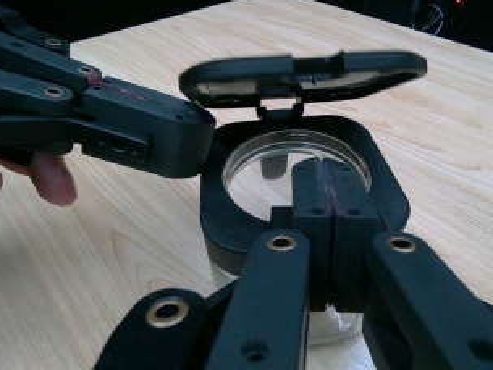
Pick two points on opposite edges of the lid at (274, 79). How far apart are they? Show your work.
Physical size: about 9.4 cm
Opposite edges: (180, 86), (425, 70)
Apparent size = sqrt((425 - 180)^2 + (86 - 70)^2) = 246 px
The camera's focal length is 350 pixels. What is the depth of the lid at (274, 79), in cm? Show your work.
Depth = focal length * physical size / apparent size = 350 * 9.4 / 246 = 13.4 cm
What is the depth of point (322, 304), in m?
0.081
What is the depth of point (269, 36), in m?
0.454
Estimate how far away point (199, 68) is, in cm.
13.4
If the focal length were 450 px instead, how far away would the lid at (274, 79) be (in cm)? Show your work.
Depth = focal length * physical size / apparent size = 450 * 9.4 / 246 = 17.2 cm
